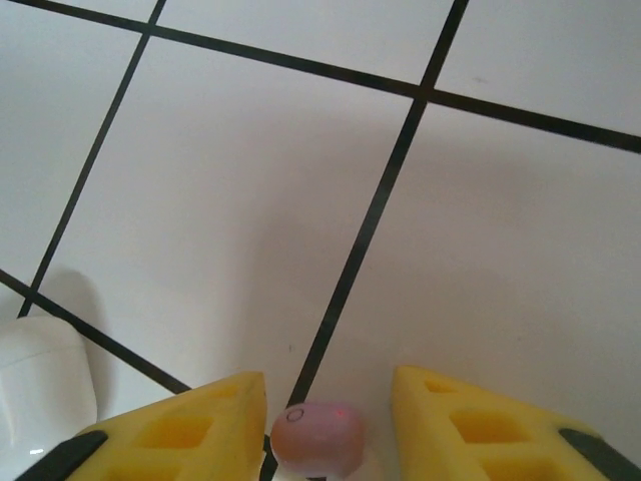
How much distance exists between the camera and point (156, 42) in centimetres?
13.5

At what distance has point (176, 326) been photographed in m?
0.115

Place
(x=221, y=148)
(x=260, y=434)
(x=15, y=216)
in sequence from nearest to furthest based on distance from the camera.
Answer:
(x=260, y=434) → (x=221, y=148) → (x=15, y=216)

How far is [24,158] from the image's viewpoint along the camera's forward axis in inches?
5.73

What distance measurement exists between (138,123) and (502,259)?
11.9 centimetres

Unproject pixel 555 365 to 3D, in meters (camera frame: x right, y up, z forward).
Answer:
(0.051, -0.026, 0.085)

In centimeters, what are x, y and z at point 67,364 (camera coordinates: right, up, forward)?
(-7.1, -3.3, 11.0)

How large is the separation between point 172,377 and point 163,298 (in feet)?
0.075

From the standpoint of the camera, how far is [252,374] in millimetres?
86

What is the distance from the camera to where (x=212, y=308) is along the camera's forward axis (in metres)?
0.112

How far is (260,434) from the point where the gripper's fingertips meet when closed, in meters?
0.018

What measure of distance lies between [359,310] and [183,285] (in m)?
0.053

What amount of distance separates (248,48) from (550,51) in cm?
8.5

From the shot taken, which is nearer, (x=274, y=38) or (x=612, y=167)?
(x=612, y=167)

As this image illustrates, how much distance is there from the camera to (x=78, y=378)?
11.0 centimetres

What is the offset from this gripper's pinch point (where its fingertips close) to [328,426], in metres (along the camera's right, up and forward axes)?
(0.000, -0.006, -0.006)

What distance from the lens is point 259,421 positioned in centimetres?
8.5

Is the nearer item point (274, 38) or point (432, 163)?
point (432, 163)

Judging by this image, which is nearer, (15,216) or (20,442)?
(20,442)

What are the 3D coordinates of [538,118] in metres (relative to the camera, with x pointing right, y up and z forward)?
(0.053, 0.030, 0.095)

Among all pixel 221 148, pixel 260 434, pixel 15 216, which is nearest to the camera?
pixel 260 434

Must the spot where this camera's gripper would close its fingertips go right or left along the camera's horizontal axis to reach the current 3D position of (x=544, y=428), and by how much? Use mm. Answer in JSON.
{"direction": "right", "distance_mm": 34}

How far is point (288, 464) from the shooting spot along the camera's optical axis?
8.9cm

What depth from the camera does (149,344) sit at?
0.383ft

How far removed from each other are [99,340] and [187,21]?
108mm

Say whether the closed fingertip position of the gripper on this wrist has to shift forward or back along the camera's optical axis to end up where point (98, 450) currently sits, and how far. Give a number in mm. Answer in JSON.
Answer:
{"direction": "back", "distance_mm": 34}

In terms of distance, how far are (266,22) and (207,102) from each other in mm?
31
